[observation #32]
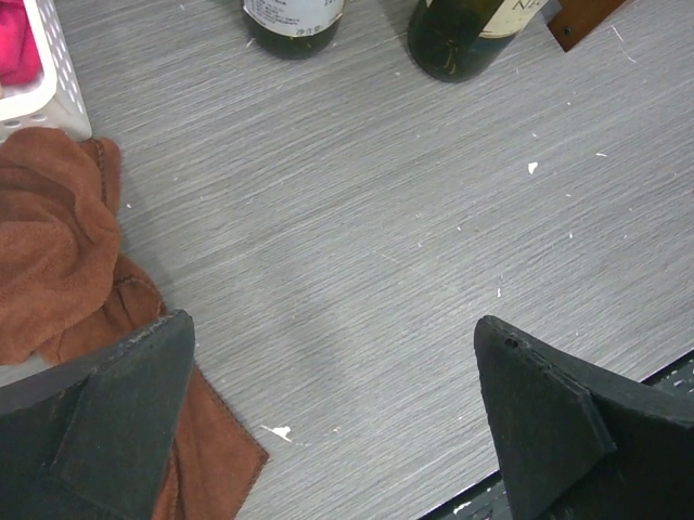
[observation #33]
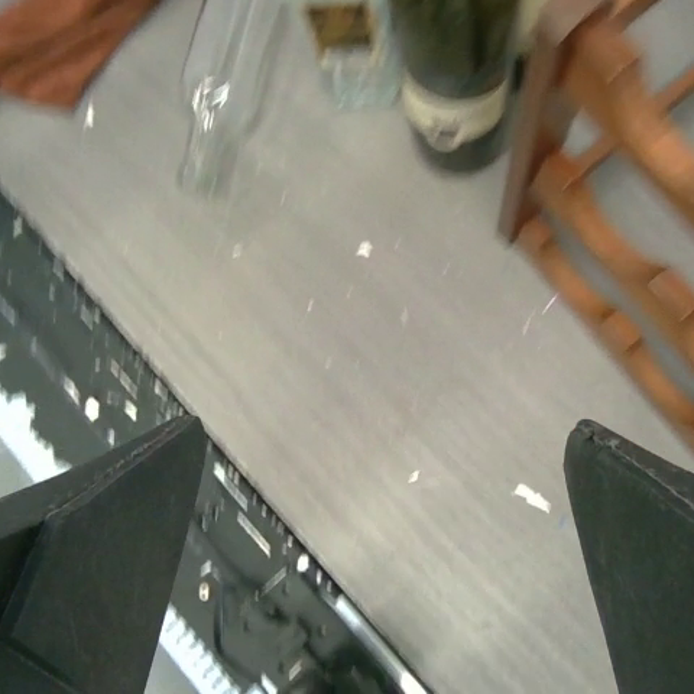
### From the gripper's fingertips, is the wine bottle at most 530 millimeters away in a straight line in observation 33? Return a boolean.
true

